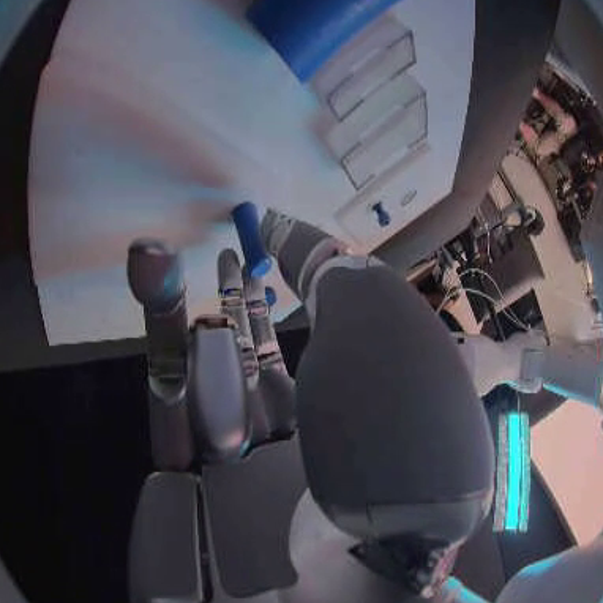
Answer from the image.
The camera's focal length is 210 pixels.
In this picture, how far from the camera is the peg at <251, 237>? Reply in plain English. It's about 5 inches away.
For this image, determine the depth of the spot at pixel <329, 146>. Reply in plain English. Maybe 5 inches.
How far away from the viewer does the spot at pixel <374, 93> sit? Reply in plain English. Close to 4 inches.
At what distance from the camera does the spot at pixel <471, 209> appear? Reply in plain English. Maybe 16 inches.
